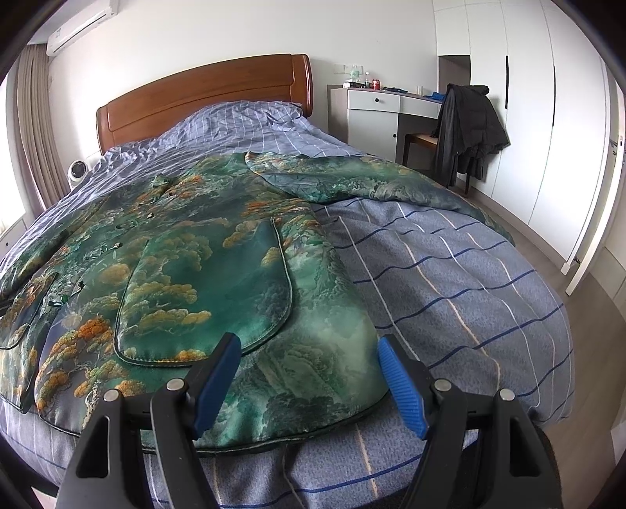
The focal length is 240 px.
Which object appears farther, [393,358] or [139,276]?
[139,276]

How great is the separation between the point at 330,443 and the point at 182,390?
0.092 metres

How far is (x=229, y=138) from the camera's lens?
1.016 metres

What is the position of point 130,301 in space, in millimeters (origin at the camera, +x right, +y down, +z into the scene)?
(-134, 22, 145)

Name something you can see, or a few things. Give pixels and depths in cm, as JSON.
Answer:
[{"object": "patch pocket", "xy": [211, 298], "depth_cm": 15.6}, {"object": "blue-grey checked cover", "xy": [450, 282], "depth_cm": 18.6}, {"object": "dark coat", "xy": [466, 129], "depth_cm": 116.3}, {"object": "wooden headboard", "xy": [204, 98], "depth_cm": 131.4}, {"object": "large green padded jacket", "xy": [204, 266], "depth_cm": 17.9}, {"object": "white desk", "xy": [384, 114], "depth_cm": 139.9}]

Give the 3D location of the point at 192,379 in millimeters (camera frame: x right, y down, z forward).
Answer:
(-41, 38, 73)

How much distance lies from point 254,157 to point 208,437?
18.68 inches

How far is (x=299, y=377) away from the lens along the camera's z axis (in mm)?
106

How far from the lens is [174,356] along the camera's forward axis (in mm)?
122

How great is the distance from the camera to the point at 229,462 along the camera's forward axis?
10.3 cm

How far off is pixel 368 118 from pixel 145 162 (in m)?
1.434

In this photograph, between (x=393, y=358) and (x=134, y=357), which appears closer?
(x=393, y=358)

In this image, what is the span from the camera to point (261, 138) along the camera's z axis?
87.4 centimetres

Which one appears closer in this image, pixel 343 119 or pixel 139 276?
pixel 139 276

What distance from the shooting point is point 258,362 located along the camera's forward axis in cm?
11.6

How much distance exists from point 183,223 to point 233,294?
12.8cm

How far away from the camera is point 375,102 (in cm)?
132.4

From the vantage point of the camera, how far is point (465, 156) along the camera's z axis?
132.3 cm
